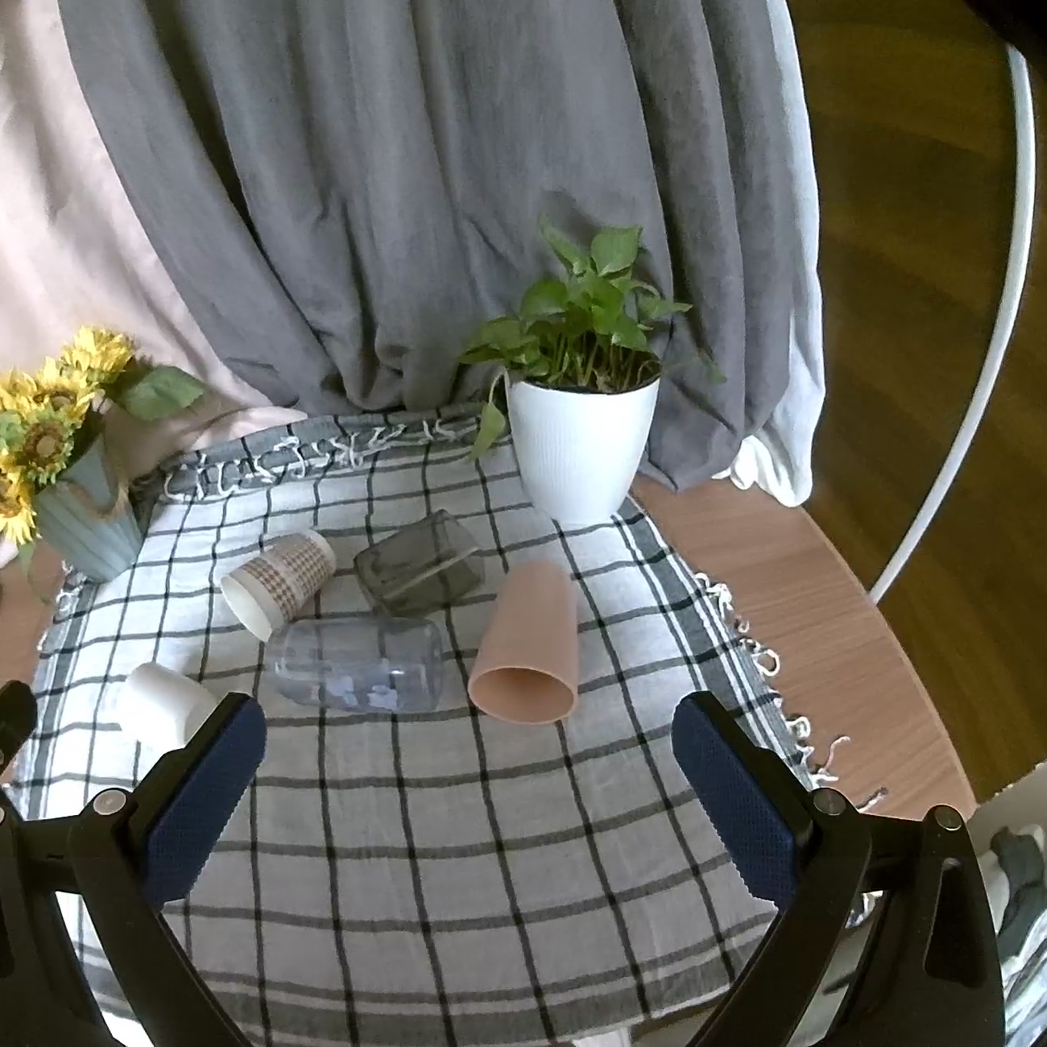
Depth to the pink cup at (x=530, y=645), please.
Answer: 31.8cm
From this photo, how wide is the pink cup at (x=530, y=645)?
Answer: 6.6cm
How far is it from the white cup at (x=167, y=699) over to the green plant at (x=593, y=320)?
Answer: 42.2cm
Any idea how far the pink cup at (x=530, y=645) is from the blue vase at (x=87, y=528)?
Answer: 48.2cm
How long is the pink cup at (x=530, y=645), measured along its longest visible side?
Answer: 12.5cm
